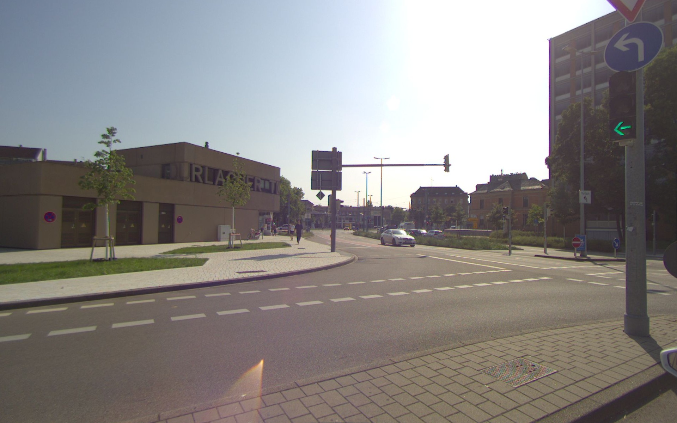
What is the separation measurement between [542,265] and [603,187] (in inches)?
1119

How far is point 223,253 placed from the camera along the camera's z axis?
17.4 m

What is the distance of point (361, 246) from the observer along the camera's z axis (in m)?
23.8

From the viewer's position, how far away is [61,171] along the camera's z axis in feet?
63.5

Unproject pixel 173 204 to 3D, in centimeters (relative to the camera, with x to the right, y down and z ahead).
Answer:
(-1257, -72, 2602)

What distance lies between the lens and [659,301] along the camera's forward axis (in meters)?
6.71

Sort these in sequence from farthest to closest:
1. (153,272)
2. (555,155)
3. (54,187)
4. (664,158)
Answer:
1. (555,155)
2. (664,158)
3. (54,187)
4. (153,272)

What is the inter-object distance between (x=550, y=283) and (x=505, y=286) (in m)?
1.46

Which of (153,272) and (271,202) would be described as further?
(271,202)

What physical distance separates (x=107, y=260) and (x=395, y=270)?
11.4 meters

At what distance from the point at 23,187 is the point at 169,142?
33.2 feet

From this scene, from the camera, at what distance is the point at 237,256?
15861 millimetres

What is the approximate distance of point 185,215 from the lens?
2696 centimetres

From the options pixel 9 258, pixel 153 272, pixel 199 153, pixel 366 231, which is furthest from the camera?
pixel 366 231

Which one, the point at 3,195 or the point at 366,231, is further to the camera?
the point at 366,231

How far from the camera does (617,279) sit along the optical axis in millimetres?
10183

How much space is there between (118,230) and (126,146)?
10.0m

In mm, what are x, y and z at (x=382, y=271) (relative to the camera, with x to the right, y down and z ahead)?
(1325, 1779, 11202)

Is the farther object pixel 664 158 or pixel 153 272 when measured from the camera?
pixel 664 158

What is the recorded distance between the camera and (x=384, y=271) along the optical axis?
36.5ft

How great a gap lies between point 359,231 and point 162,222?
41196 millimetres

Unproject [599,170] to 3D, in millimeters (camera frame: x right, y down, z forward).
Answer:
(26860, -4316, 36059)

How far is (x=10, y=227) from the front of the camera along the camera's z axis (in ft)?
63.3
